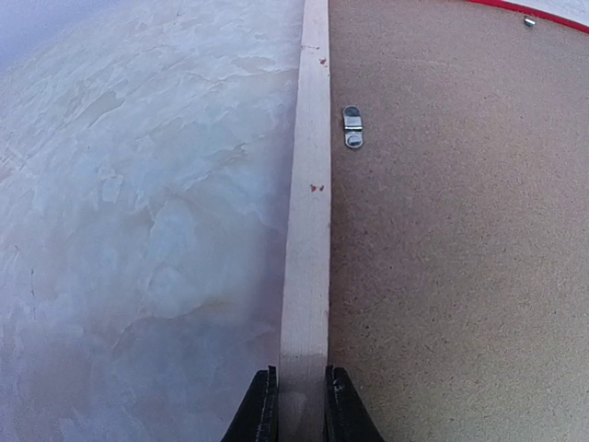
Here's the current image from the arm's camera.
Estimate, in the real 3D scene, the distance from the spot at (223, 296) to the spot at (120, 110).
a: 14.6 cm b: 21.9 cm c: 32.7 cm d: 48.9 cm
a
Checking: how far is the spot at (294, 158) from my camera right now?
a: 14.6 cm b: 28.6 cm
a
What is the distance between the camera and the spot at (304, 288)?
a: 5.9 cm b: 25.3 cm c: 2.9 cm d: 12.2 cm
d
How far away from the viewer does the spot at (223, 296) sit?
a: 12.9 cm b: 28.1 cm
a
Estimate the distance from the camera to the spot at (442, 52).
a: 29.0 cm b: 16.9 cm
b
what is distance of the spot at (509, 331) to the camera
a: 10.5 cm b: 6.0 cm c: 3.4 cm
a
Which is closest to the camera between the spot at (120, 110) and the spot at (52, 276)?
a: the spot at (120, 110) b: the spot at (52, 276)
b
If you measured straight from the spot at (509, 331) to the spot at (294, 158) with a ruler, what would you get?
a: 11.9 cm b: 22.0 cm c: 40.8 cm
a
